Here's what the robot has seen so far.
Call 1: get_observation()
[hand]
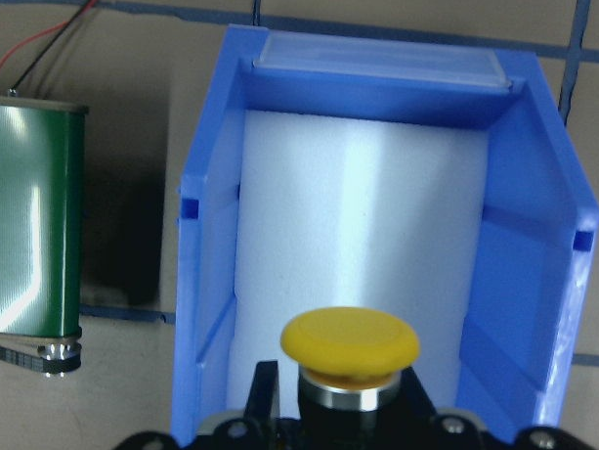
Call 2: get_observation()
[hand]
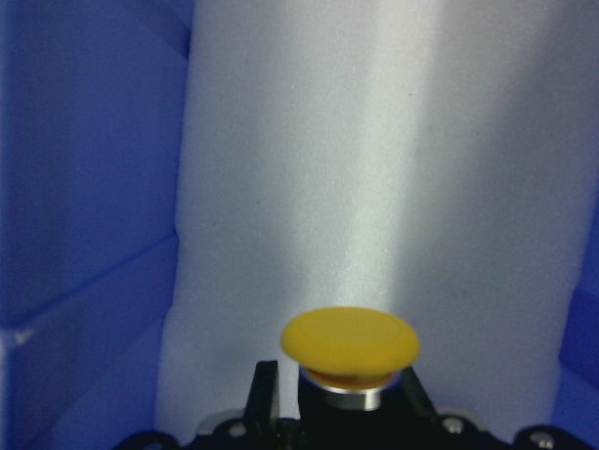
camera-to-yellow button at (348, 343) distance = 14.1 centimetres
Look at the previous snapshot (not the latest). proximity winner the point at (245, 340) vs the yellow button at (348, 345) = the yellow button at (348, 345)
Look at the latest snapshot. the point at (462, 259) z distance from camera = 20.5 centimetres
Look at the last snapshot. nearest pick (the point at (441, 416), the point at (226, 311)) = the point at (441, 416)
